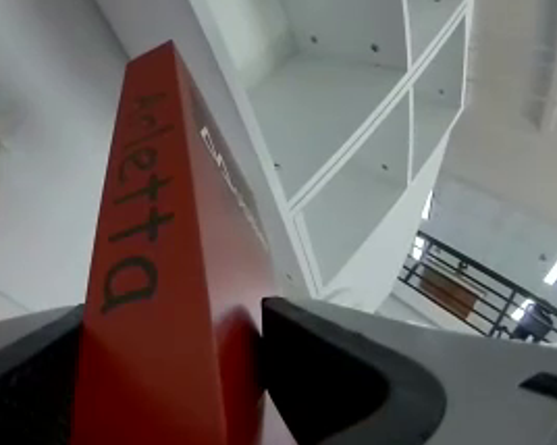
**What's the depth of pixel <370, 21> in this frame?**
roughly 43.8 centimetres

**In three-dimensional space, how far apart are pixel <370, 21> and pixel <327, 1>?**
roughly 8.2 centimetres

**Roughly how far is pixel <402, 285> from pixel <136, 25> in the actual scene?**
roughly 442.9 centimetres

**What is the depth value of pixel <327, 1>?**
roughly 45.0 centimetres

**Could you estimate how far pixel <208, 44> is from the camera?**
roughly 21.6 centimetres

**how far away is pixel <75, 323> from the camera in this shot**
roughly 7.0 centimetres

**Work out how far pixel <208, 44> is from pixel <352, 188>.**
roughly 56.1 centimetres

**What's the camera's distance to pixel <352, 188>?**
roughly 72.9 centimetres

